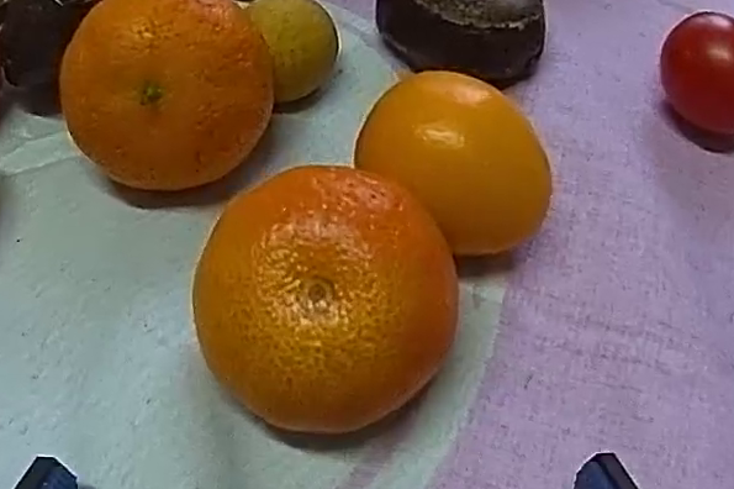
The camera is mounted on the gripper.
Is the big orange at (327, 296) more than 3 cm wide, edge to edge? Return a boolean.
True

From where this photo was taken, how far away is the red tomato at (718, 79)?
15.8 cm.

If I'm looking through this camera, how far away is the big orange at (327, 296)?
Around 11.1 cm.

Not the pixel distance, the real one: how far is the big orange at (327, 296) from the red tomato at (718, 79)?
Approximately 11.3 cm.

